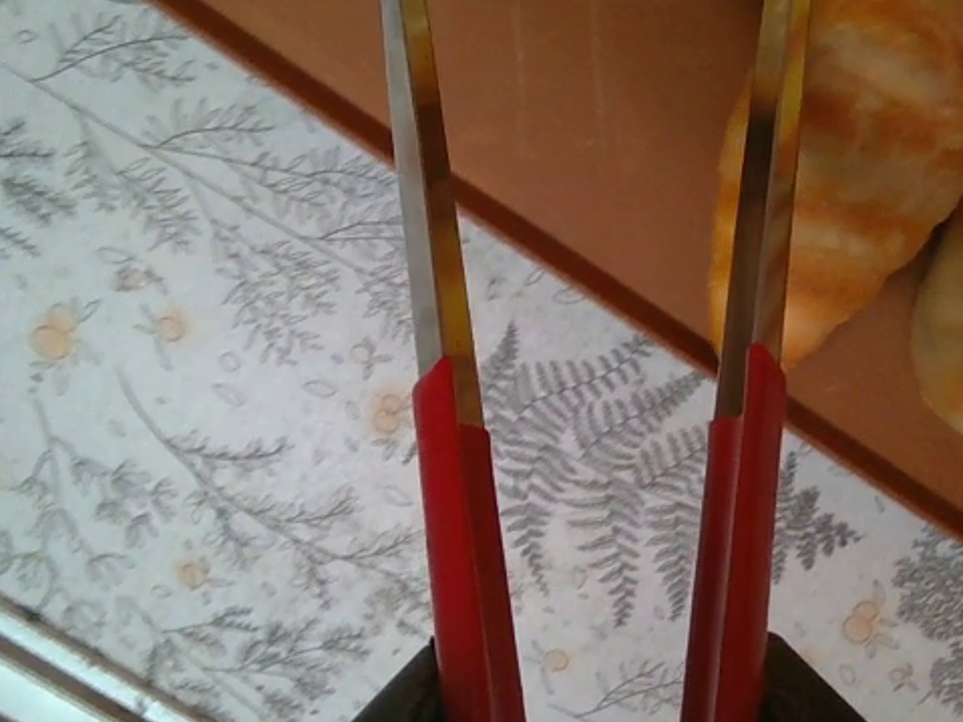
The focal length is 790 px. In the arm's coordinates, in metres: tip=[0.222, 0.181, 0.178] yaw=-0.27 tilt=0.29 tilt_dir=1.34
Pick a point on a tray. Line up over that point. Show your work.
Tray: pixel (594, 61)
Where the gripper would land: (598, 418)
Gap right in the picture ~ 0.000 m
Gap up in the picture ~ 0.111 m
Picture right, in the arm's axes = (cos(yaw), sin(yaw)) = (cos(-0.27), sin(-0.27)) = (0.964, -0.267)
Picture up, in the arm's axes = (-sin(yaw), cos(yaw)) = (0.267, 0.964)
Move = gap right * picture right + gap up * picture up = 0.000 * (0.964, -0.267) + 0.111 * (0.267, 0.964) = (0.030, 0.107) m
Target = tip + move = (0.222, 0.181) + (0.030, 0.107) = (0.252, 0.288) m
Distance to move = sqrt(0.030**2 + 0.107**2) = 0.111 m
Lined up before moving (within 0.02 m)? 0.111 >= 0.02, so no
